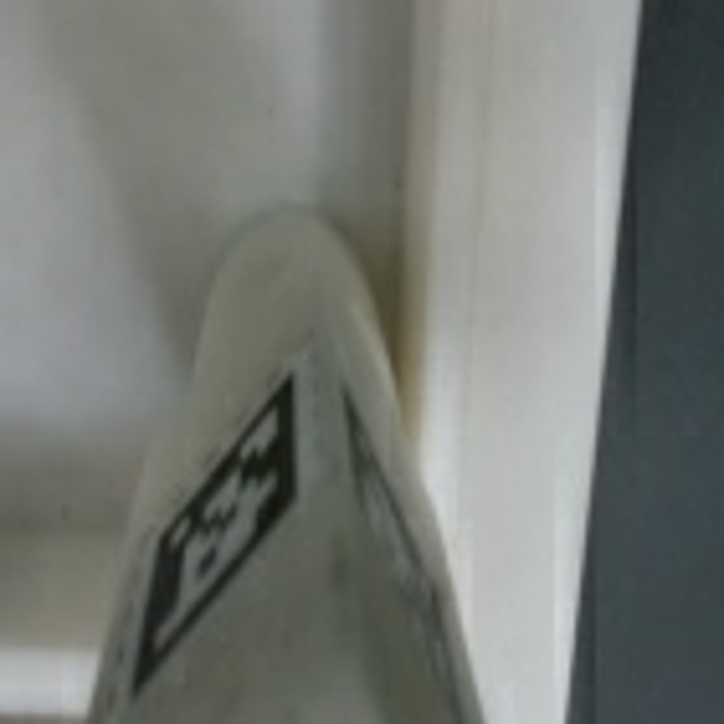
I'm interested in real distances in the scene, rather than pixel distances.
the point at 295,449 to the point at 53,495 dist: 3 in
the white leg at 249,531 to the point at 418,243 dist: 2 in
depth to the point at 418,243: 5 in
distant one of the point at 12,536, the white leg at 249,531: the point at 12,536
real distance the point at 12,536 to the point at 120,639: 3 in
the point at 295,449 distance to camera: 3 in
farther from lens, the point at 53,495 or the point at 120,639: the point at 53,495
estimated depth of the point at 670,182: 6 in
